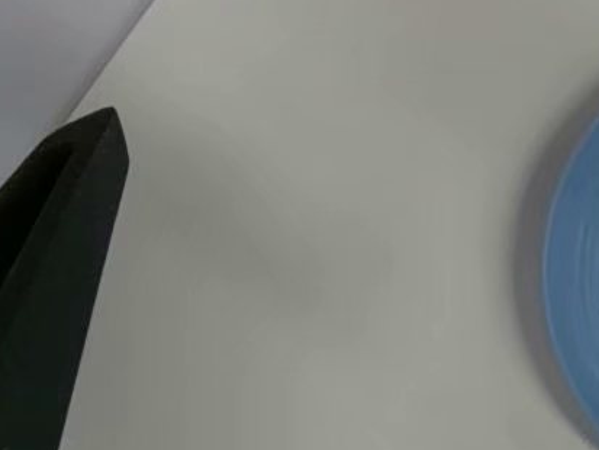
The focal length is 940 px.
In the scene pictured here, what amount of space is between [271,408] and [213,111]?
0.15 meters

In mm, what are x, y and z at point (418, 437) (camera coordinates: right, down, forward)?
(52, 91, 405)

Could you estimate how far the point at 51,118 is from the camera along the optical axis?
50.1cm

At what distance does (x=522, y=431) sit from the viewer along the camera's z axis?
38.7 cm

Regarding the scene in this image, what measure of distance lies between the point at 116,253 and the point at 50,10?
0.12 m

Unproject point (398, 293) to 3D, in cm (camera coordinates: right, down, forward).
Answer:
(4.5, 3.1, 42.1)

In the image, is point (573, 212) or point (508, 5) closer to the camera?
point (573, 212)

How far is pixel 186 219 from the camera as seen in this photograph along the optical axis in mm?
472

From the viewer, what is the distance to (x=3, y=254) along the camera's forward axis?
0.322 feet

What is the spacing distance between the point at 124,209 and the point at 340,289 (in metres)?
0.12

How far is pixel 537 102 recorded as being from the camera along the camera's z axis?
16.20 inches

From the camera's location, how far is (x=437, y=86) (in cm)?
43.3

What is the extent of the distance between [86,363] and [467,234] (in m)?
0.20

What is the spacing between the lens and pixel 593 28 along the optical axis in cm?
40.7

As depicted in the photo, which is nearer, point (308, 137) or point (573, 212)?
point (573, 212)

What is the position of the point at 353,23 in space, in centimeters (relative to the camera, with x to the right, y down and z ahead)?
(2.7, -9.9, 45.6)

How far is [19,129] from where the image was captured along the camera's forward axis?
0.49m

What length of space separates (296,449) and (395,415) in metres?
0.05

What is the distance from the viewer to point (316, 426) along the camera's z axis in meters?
0.42

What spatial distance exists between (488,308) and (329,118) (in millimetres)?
121
